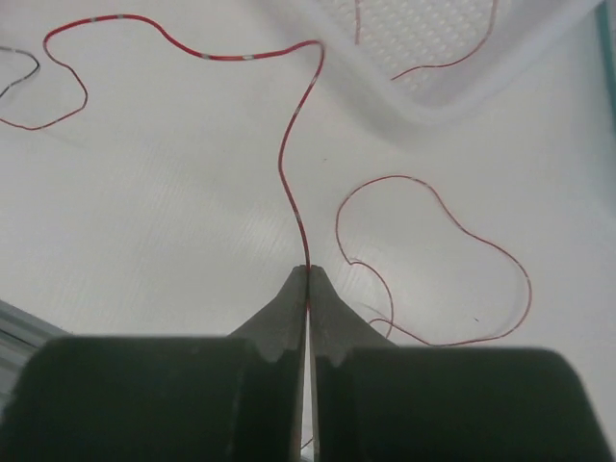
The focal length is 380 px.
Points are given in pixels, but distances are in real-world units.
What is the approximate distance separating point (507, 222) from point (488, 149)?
0.074 metres

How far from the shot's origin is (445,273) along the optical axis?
0.363 metres

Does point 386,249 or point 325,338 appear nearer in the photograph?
point 325,338

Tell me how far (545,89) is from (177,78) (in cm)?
36.4

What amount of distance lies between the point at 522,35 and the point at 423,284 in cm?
22.6

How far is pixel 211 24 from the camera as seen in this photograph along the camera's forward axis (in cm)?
36.9

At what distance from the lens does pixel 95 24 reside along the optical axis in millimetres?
369

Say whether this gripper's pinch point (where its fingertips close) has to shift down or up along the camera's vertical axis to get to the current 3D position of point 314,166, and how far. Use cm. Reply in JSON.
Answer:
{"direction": "up", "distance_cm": 8.6}

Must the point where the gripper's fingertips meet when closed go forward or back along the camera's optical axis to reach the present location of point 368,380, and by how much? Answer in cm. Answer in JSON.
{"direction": "back", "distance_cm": 11.7}

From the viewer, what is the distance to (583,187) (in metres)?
0.366

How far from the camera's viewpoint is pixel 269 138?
0.366m

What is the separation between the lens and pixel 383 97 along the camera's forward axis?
0.885 feet

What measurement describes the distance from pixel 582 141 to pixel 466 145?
0.116 meters

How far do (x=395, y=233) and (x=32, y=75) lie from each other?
0.389 m

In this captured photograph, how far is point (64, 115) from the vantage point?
36.6cm

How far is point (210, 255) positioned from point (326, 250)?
0.113 meters

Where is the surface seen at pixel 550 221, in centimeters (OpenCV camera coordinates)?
(23.6, -1.4, 36.5)

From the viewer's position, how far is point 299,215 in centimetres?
36.4

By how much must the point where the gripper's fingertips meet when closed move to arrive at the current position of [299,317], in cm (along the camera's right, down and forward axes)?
(-0.1, 0.3, -5.2)

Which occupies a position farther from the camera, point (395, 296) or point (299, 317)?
point (395, 296)

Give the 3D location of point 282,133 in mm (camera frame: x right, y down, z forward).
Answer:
(-26, -100, 366)

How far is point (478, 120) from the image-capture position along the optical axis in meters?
0.368

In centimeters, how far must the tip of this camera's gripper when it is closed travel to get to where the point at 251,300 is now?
22.4

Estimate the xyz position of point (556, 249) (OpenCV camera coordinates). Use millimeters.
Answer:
(243, 13, 364)
